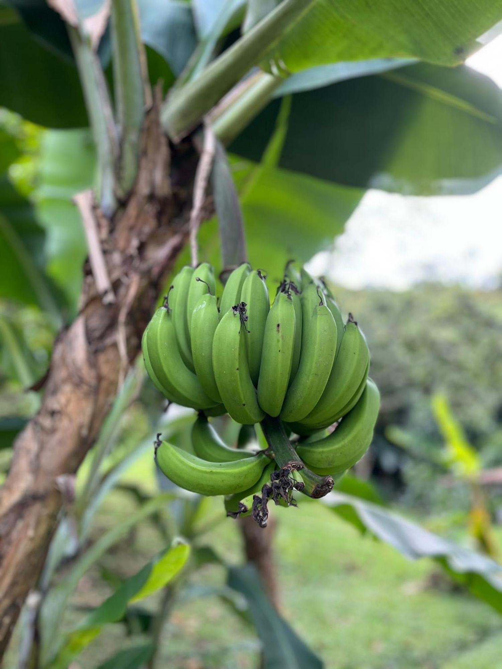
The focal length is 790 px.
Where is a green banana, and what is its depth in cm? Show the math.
Position in the image: (311, 356)
Edges: (300, 419), (318, 288)
Span in the image = √((318 - 300)² + (419 - 288)²) = 132 px
True span ≈ 15.8 cm
Depth = focal length · true span / span in the image = 790 · 15.8 / 132 = 94.6 cm
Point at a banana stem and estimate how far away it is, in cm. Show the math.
Position in the image: (293, 457)
Edges: (261, 420), (324, 495)
Span in the image = √((324 - 261)² + (495 - 420)²) = 98 px
True span ≈ 11.0 cm
Depth = focal length · true span / span in the image = 790 · 11.0 / 98 = 88.7 cm
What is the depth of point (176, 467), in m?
0.929
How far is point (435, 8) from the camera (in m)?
1.065
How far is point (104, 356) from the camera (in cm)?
128.3
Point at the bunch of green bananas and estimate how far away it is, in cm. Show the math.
Position in the image: (262, 383)
Edges: (198, 267), (320, 493)
Span in the image = √((320 - 198)² + (493 - 267)²) = 257 px
True span ≈ 31.3 cm
Depth = focal length · true span / span in the image = 790 · 31.3 / 257 = 96.2 cm
